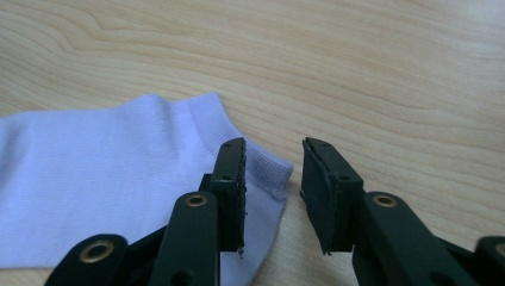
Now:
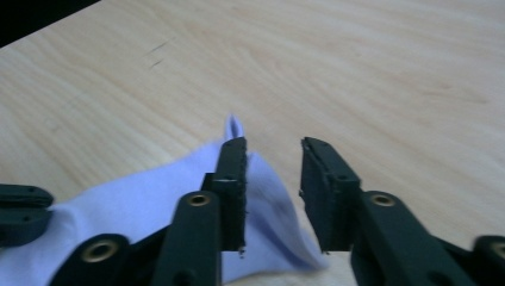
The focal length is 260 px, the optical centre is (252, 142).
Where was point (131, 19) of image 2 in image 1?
out of view
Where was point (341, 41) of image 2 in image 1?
out of view
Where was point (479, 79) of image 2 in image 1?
out of view
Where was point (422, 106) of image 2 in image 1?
out of view
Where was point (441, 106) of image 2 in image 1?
out of view
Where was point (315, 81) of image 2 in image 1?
out of view
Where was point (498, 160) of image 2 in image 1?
out of view
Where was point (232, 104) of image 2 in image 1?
out of view
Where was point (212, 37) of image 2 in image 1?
out of view
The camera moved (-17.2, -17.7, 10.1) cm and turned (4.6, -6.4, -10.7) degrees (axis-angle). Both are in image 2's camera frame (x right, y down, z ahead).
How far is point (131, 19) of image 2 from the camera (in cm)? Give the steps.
Same point in image 1: out of view, so can't triangulate
Estimated depth ≈ 29.5 cm
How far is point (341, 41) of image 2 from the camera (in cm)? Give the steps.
Same point in image 1: out of view, so can't triangulate
Estimated depth ≈ 24.3 cm
